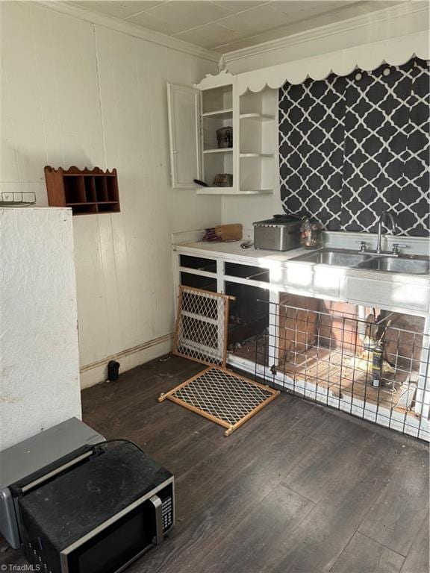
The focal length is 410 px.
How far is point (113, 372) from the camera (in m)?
2.889
